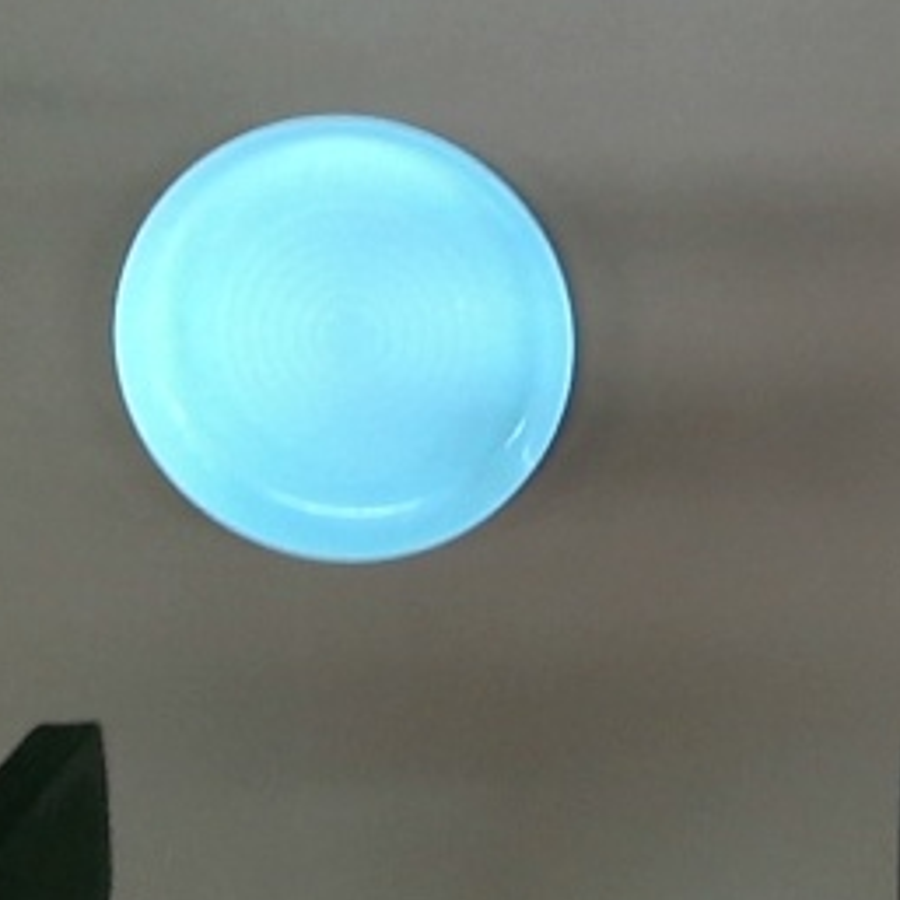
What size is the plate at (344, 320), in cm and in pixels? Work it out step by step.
Physical size ≈ 18.6 cm
Edge pixels: (117, 339), (572, 339)
Apparent size = 572 - 117 = 455 px
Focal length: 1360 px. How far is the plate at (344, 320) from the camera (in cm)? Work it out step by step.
Distance = focal length · physical size / apparent size = 1360 · 18.6 / 455 = 55.6 cm
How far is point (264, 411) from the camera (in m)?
0.569
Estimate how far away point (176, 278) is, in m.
0.554
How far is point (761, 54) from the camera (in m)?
0.546
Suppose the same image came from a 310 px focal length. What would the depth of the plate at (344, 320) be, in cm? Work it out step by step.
Distance = focal length · physical size / apparent size = 310 · 18.6 / 455 = 12.7 cm
